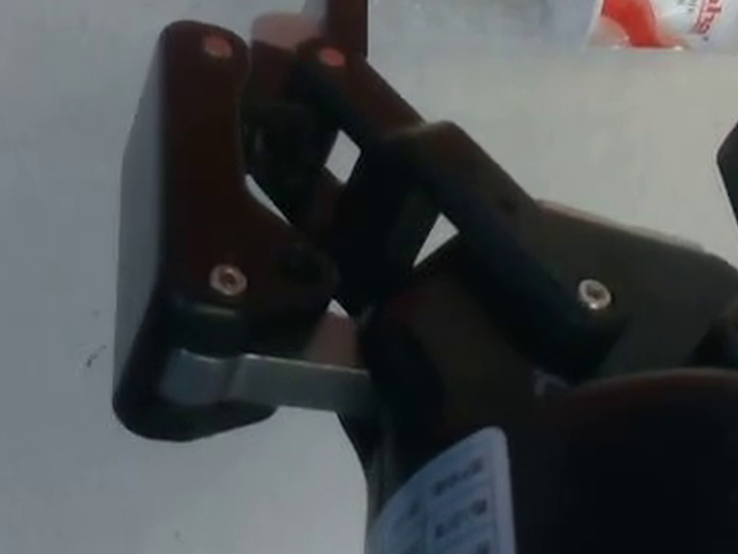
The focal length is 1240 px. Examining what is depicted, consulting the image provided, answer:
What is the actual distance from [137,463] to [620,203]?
258mm

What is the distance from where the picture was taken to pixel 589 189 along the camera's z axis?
511 mm

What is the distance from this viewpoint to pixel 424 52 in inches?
18.37

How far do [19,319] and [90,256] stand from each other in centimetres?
4.7

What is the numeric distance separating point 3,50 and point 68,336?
140mm

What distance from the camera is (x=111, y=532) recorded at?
62.7 cm

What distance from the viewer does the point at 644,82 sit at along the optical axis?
1.577ft

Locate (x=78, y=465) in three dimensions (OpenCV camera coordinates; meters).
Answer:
(-0.136, 0.088, 0.596)

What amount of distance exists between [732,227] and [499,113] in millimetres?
121

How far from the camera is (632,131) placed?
49.5 cm

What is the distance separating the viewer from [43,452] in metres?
0.590

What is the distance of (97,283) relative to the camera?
52.8 cm

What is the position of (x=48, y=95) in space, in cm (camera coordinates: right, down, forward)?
(-12.1, -6.9, 47.0)

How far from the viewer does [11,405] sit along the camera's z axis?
57.0 centimetres

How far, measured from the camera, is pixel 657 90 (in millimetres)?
484

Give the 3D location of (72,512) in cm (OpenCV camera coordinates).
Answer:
(-14.3, 11.4, 61.6)

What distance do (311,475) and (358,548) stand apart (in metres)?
0.061

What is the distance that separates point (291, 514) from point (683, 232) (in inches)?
9.52
